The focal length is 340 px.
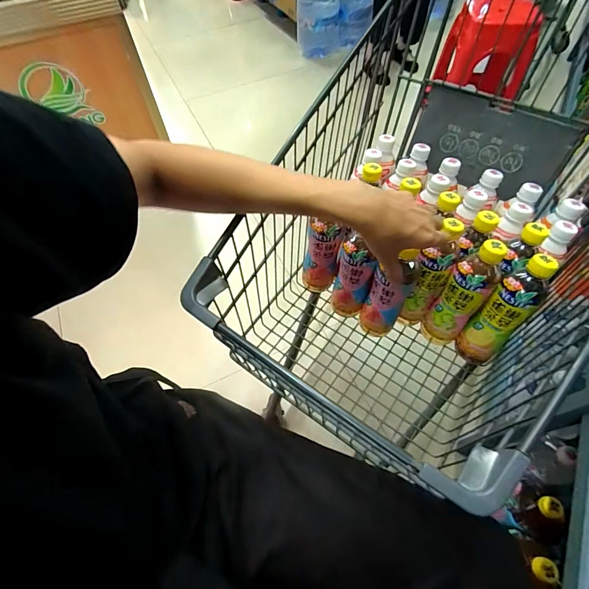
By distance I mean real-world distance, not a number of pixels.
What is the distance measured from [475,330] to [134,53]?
132.6cm

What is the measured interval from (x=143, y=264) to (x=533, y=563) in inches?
53.49

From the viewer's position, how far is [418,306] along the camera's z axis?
60.7 cm

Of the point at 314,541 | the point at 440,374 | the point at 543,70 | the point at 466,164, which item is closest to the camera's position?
the point at 314,541

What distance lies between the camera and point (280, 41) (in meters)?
2.26

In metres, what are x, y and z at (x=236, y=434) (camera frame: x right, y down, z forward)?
(-0.071, 0.171, 0.417)

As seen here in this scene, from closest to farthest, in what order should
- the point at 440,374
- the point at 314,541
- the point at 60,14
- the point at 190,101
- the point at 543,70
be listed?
1. the point at 314,541
2. the point at 440,374
3. the point at 60,14
4. the point at 543,70
5. the point at 190,101

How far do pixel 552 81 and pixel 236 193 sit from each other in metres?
2.70

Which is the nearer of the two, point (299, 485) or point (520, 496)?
point (299, 485)

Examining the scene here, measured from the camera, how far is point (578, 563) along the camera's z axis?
423 millimetres

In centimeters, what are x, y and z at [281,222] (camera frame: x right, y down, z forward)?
(-2.1, -11.5, 54.9)

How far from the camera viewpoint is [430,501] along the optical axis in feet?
1.27

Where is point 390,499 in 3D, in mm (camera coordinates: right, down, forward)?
(109, 232, 387)

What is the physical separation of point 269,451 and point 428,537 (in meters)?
0.19

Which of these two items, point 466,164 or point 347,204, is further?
point 466,164

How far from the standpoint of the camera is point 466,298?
53.0cm

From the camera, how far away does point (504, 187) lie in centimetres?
64.4

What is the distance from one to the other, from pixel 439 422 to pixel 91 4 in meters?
1.37

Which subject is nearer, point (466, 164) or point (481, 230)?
point (481, 230)

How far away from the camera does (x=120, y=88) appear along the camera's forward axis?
1207 mm

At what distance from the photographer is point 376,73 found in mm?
644

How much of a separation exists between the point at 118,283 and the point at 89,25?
0.80m

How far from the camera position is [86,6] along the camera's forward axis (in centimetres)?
97.2
